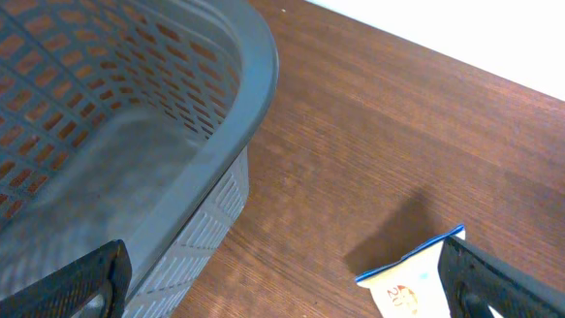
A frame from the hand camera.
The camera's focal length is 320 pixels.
What is the distance that the fingertips are from the grey basket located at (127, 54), in inches? A rough figure will do. Tell me briefly. -> 13 in.
